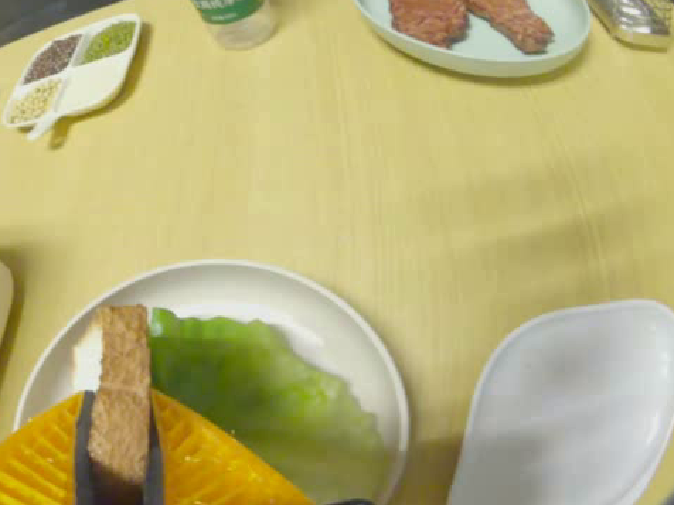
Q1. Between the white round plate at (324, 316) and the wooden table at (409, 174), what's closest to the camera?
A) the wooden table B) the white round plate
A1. B

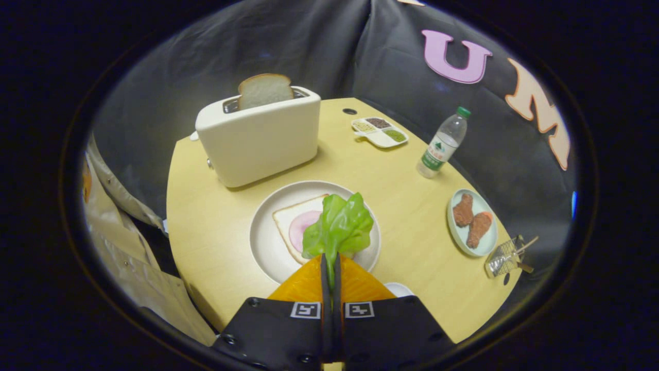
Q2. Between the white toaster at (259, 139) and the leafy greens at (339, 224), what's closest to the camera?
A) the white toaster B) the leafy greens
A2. B

